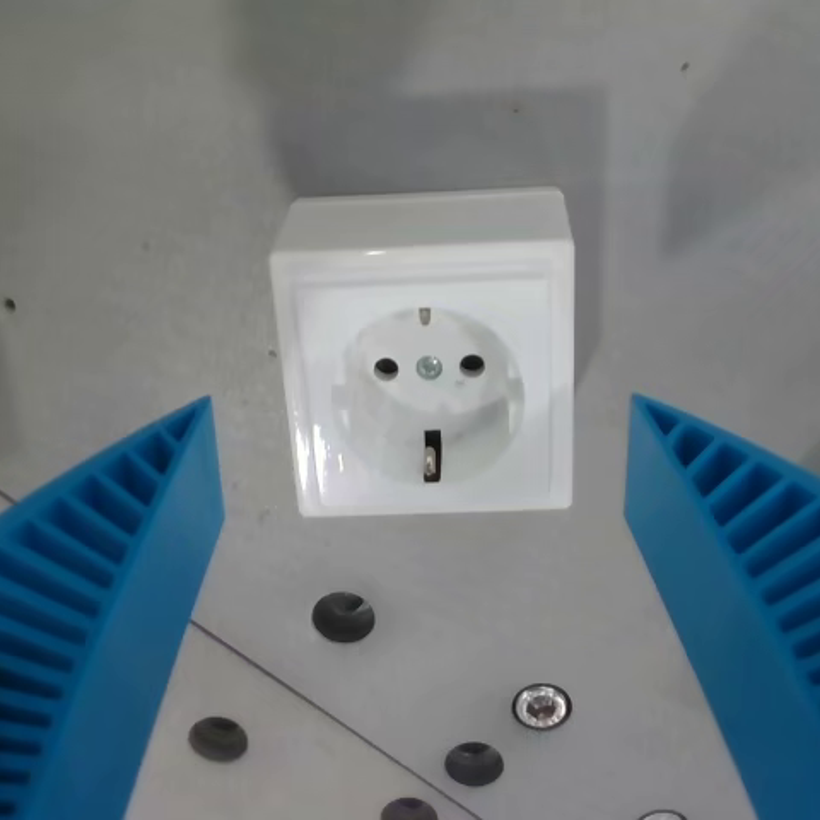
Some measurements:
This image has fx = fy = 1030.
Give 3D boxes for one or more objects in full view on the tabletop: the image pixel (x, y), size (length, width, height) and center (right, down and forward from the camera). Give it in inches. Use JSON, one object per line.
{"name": "white power socket", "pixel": [426, 340], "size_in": [2.4, 2.4, 2.0], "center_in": [0.2, -0.6, 9.3]}

